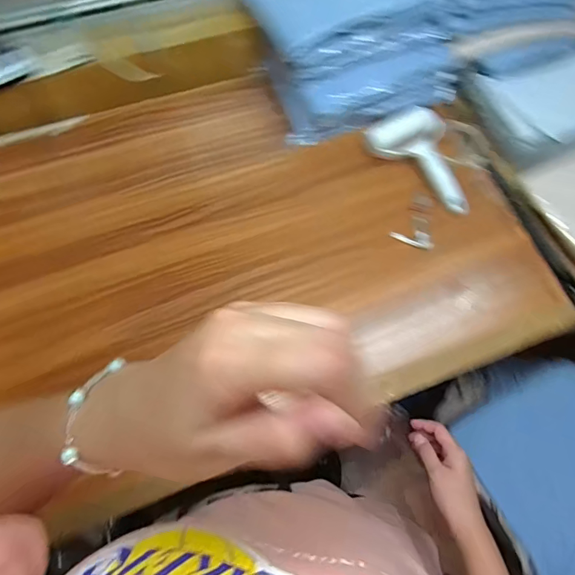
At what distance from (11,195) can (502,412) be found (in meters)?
1.096

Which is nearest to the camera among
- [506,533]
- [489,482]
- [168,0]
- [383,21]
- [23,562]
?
[23,562]

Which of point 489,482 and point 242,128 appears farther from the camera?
point 489,482

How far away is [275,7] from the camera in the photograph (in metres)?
0.614

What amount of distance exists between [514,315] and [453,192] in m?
0.207

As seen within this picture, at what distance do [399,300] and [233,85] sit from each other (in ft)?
1.606

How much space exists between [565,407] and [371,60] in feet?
2.857

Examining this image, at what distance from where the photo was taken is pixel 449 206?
64.0cm

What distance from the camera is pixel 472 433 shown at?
3.287ft

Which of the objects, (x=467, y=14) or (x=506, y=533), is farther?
(x=506, y=533)

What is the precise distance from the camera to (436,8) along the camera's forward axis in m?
0.615

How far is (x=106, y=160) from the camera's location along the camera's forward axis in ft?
2.341

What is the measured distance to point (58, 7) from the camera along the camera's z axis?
25.02 inches

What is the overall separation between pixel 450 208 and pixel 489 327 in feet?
0.633

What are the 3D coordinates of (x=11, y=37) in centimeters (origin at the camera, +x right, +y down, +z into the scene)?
(-40.3, -36.9, 64.2)

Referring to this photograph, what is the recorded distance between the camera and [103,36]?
682 millimetres

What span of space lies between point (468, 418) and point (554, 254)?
548 millimetres

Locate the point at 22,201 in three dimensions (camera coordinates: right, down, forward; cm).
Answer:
(-40.9, -13.5, 68.6)

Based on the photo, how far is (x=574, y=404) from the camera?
3.049 ft

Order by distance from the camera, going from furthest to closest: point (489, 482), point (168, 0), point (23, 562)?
point (489, 482) > point (168, 0) > point (23, 562)

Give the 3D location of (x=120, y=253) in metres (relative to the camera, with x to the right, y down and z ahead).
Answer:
(-0.253, -0.052, 0.663)

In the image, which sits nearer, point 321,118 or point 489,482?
point 321,118

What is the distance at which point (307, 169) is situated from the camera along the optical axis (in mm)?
687
